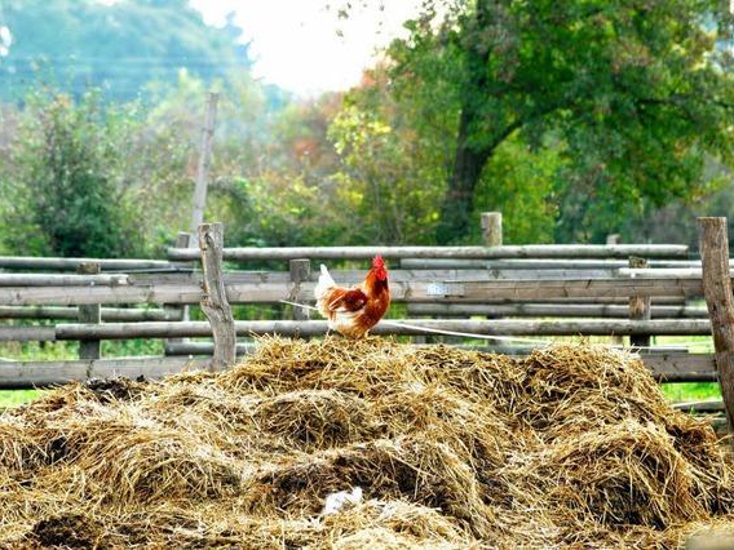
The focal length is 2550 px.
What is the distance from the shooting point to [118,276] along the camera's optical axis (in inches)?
730

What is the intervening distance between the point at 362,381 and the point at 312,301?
19.5ft

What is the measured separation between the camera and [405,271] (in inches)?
866

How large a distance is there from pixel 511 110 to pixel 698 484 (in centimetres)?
2380

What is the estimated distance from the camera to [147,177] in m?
38.9

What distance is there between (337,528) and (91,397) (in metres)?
3.62

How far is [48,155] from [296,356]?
72.1ft

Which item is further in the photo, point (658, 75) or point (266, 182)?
point (266, 182)

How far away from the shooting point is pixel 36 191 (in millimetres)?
34931

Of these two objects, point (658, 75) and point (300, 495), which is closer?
point (300, 495)

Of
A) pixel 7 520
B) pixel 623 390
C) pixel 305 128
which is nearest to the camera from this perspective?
pixel 7 520

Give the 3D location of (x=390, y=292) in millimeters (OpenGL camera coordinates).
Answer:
(158, -115, -16827)

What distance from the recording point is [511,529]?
11.1 m

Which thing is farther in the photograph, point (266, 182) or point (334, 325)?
point (266, 182)

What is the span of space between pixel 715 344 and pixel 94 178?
2098 centimetres

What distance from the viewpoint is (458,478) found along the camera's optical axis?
37.1 feet

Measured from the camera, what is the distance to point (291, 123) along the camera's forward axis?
251 feet

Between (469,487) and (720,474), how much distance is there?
1982mm

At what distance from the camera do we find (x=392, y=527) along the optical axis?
10.2 m

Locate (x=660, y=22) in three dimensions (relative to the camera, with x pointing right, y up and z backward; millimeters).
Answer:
(4034, 3466, -35002)

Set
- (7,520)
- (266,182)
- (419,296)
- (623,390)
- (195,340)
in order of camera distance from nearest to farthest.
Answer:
1. (7,520)
2. (623,390)
3. (419,296)
4. (195,340)
5. (266,182)

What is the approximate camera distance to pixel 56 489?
11.4m

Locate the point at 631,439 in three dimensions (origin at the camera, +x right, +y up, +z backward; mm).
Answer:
(1275, -795, -12311)
